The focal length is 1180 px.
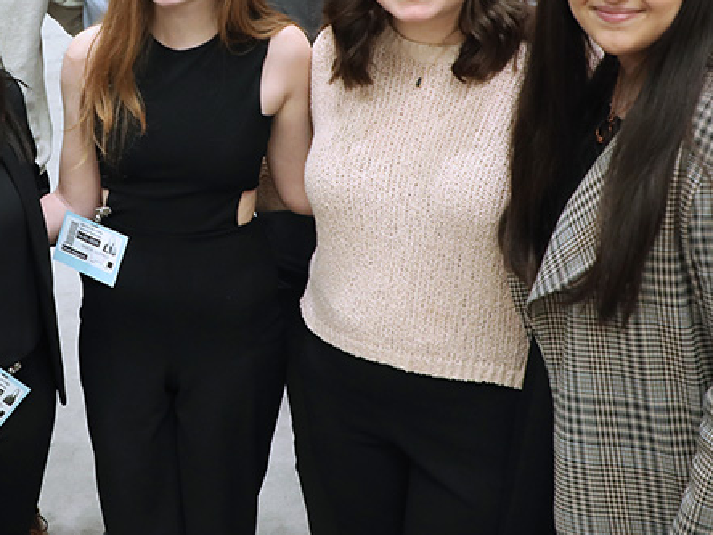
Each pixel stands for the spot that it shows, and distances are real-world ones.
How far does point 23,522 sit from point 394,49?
1.02m

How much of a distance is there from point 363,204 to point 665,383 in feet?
1.61

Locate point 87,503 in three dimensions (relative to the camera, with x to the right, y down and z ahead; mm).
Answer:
(-678, 598, 2954)

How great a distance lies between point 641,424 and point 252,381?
686 millimetres

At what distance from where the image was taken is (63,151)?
6.27 ft

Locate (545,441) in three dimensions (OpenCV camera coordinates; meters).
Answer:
(0.26, 0.24, 1.78)

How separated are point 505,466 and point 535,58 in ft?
2.01

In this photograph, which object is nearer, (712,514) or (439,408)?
(712,514)

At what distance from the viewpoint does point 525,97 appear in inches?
66.1

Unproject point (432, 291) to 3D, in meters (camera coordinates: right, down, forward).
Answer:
(0.11, 0.03, 1.80)

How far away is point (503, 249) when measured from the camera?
175 centimetres

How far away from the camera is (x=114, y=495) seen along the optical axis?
2.06 m

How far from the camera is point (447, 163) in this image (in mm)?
1753

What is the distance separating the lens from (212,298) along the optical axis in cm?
195

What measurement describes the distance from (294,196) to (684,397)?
741mm

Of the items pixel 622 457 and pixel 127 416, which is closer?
pixel 622 457

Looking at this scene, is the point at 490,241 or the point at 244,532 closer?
the point at 490,241

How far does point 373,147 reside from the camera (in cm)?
180

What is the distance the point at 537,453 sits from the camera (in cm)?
178

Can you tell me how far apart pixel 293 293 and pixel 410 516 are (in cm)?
54

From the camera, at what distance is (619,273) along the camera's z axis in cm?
150
